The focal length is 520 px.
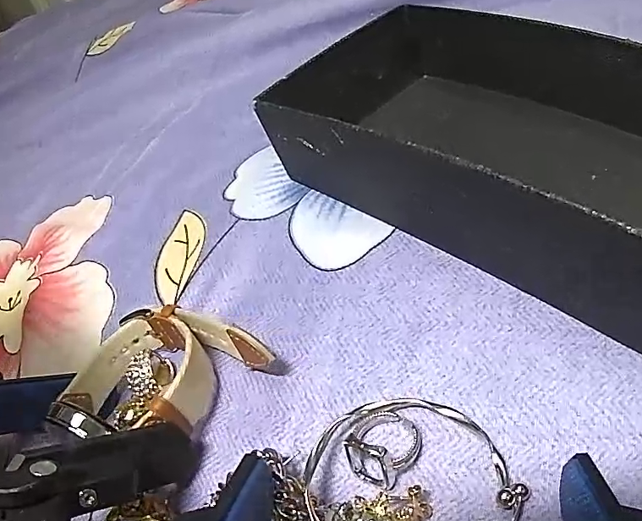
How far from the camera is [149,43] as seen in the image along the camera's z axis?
0.39m

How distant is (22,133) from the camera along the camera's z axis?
38.8 centimetres

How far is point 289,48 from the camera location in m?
0.31

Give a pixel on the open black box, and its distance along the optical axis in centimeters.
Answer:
[585,186], 16.7 centimeters

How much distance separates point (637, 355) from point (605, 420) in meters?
0.02

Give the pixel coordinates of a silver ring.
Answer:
(377, 452)

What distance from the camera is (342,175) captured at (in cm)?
18.9

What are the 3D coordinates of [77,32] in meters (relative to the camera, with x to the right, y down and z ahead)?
(-0.299, -0.276, 0.533)

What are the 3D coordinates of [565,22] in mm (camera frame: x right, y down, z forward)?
(131, -141, 251)

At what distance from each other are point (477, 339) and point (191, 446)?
0.308ft

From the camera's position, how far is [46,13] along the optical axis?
2.303 feet

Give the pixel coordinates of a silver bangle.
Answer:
(415, 499)

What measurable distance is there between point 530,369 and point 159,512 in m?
0.12

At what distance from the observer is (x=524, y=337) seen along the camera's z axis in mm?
138

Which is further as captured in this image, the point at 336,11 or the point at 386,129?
the point at 336,11

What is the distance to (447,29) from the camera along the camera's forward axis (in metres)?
0.22

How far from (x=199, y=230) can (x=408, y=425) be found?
13.6cm

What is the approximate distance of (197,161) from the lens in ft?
0.89

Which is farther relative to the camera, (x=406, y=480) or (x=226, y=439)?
(x=226, y=439)

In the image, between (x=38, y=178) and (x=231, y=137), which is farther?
(x=38, y=178)
